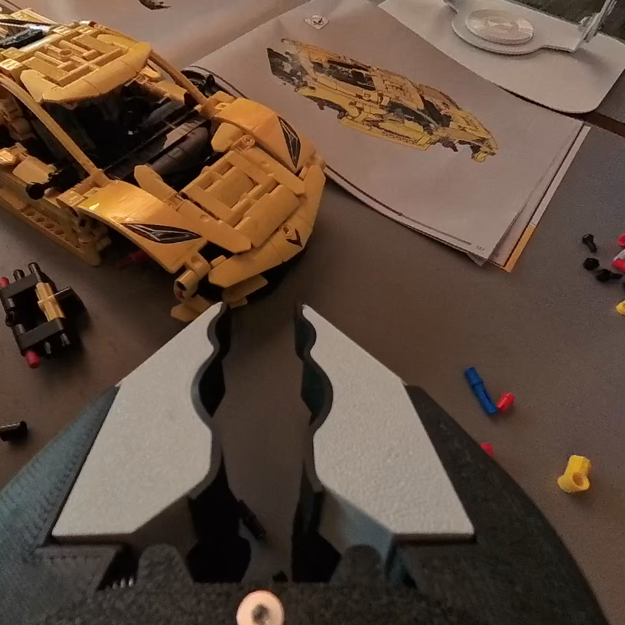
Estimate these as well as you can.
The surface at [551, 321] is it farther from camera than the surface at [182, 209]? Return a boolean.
True

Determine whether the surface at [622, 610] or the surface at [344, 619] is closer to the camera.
The surface at [344, 619].

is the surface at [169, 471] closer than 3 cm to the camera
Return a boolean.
False

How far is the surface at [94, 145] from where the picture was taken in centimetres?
22.1 cm.

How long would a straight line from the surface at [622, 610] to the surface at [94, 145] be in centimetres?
33.0 cm.

